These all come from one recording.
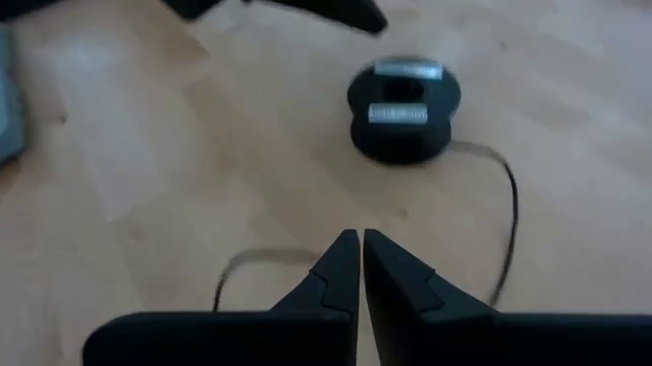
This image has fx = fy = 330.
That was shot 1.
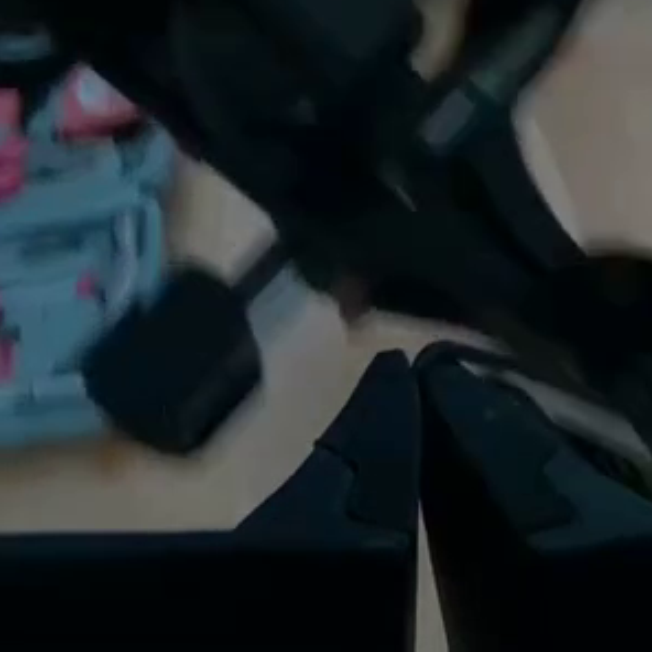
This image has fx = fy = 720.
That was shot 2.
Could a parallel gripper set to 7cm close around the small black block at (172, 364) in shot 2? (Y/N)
Y
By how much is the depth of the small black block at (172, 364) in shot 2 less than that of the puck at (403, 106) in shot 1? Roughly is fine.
5cm
